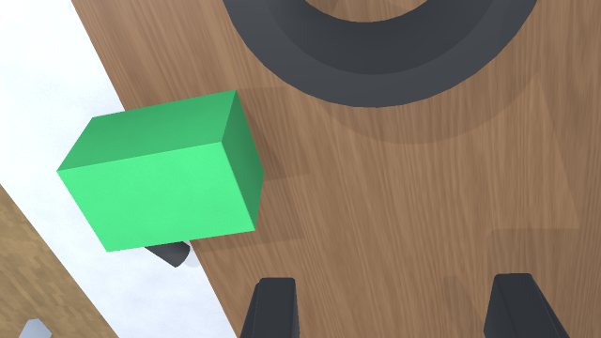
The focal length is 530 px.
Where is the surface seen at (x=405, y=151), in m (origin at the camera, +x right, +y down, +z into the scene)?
(0.051, -0.009, 0.262)

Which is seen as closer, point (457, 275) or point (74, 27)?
point (74, 27)

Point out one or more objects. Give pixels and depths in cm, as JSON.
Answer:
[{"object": "block", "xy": [166, 173], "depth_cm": 22.0}]

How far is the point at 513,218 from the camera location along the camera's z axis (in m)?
0.285

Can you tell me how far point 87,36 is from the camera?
0.761 ft

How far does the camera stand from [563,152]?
258mm

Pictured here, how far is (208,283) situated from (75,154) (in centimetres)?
12.9

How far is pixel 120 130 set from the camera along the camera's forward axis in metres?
0.238

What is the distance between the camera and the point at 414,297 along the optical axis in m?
0.325

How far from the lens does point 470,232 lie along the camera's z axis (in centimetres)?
29.2

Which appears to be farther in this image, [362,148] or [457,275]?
[457,275]

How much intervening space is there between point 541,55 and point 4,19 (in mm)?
231

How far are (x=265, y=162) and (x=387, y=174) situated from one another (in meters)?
0.062

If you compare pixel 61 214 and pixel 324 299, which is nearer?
pixel 61 214

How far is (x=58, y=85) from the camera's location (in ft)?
0.811

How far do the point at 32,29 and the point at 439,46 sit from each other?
6.76 inches

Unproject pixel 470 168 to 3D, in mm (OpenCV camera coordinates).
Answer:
(85, 0, 266)

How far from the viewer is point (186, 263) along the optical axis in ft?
1.036
